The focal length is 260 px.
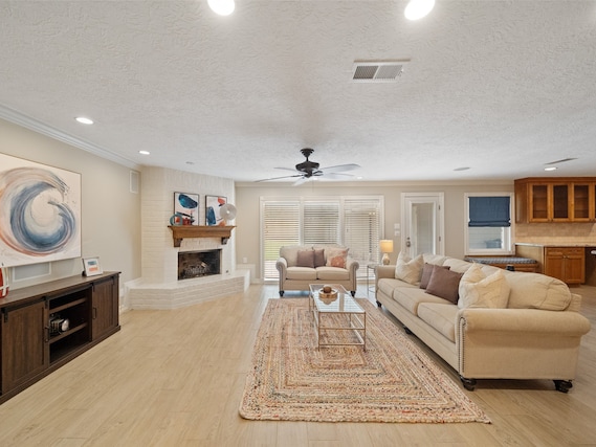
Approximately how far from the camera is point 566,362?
7.43 feet

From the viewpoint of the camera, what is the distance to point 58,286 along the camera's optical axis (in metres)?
2.53

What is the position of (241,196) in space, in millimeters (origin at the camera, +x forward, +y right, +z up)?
(6374, -1446, 686)

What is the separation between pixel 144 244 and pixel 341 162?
3.86 metres

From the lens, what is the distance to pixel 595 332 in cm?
356

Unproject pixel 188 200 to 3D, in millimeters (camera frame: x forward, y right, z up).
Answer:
(5001, -2208, 462)

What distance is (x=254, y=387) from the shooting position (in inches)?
86.1

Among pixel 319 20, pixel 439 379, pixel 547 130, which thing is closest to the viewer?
pixel 319 20

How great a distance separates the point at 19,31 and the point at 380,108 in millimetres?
2577

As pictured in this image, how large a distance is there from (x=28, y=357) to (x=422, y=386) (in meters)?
3.45

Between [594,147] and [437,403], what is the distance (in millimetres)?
4263

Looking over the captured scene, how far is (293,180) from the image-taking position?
19.6 ft

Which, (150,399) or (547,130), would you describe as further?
(547,130)

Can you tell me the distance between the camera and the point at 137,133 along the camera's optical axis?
9.70 feet

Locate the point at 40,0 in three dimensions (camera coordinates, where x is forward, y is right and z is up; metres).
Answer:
(1.19, -1.26, 1.09)

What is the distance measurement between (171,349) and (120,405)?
0.93 m

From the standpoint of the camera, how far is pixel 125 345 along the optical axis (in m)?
2.94

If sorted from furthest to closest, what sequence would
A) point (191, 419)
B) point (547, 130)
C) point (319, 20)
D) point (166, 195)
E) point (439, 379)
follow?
point (166, 195), point (547, 130), point (439, 379), point (191, 419), point (319, 20)

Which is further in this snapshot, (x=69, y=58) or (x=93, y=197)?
(x=93, y=197)

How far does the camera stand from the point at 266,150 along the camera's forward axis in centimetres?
365

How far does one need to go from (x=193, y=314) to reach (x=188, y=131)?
2789 mm

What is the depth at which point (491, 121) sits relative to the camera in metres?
2.85
